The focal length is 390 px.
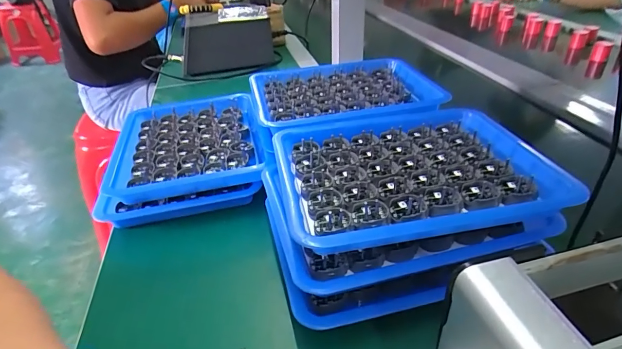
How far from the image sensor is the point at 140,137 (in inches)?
19.12

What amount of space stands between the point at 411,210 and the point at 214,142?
0.266m

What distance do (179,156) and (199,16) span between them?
43.3 centimetres

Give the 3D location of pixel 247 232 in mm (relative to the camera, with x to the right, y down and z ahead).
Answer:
(-65, 60, 400)

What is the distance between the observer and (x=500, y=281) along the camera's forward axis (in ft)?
0.460

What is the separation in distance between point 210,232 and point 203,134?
0.450 ft

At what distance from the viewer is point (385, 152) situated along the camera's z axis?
1.167 feet

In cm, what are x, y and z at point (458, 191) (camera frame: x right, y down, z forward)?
(11.5, 1.3, 30.0)

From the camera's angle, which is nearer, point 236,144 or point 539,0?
point 236,144

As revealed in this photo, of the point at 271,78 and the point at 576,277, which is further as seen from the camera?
the point at 271,78

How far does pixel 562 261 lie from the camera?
0.151 meters

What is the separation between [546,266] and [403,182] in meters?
0.167

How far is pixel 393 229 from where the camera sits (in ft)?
0.828

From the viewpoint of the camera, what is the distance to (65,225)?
1.523m

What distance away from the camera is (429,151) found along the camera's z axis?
35.3 cm

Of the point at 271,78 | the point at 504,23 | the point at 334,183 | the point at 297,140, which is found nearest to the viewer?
the point at 334,183

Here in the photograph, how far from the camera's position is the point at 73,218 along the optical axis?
1528 mm

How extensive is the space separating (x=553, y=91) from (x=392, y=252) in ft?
1.906

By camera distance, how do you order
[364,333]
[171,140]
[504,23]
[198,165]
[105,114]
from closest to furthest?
[364,333], [198,165], [171,140], [504,23], [105,114]

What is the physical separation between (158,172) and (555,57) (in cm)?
95.8

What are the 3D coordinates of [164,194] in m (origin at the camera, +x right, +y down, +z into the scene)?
(-0.146, 0.020, 0.385)

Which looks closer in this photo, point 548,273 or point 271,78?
point 548,273

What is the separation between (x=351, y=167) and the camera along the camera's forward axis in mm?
338
